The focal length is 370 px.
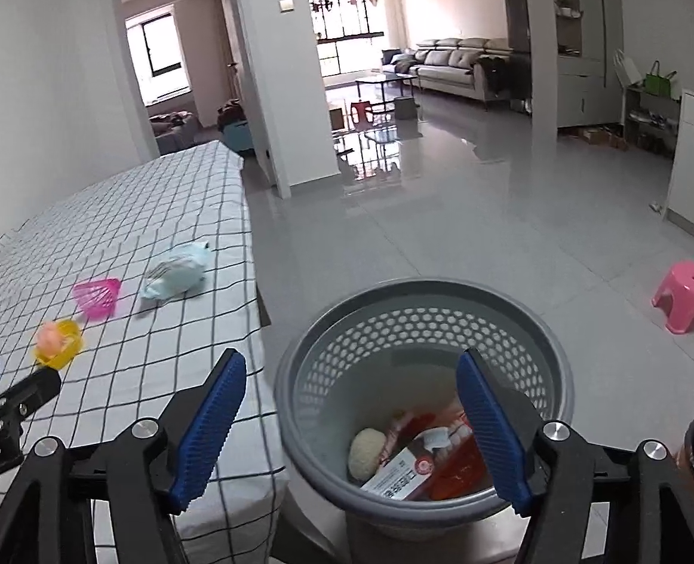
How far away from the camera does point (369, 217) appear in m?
2.083

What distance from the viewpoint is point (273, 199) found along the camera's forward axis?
8.175 feet

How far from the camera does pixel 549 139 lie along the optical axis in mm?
2886

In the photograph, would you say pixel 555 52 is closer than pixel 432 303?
No

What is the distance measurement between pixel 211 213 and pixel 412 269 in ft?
3.888

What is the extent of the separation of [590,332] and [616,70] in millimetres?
3189

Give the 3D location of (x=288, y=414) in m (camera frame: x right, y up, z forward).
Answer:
(-0.047, -0.108, 0.283)

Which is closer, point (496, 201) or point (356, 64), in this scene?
point (496, 201)

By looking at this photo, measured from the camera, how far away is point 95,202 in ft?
2.733

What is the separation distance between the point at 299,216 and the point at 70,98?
158.2cm

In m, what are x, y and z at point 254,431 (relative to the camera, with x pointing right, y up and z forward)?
(-0.069, -0.112, 0.253)

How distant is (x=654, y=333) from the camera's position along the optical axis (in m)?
1.058

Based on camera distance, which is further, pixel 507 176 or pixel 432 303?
pixel 507 176

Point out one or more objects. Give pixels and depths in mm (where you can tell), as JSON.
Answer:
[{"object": "table", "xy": [152, 233], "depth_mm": 567}, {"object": "pink stool", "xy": [688, 297]}, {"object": "white tube", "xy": [406, 472], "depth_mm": 406}, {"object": "basket", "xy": [427, 308], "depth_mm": 415}, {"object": "round beige ball", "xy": [368, 451], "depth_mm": 448}]

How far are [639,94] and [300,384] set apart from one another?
13.688 feet

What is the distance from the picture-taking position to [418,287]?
15.89 inches

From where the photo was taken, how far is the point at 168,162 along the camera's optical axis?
3.265ft

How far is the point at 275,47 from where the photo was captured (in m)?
1.892
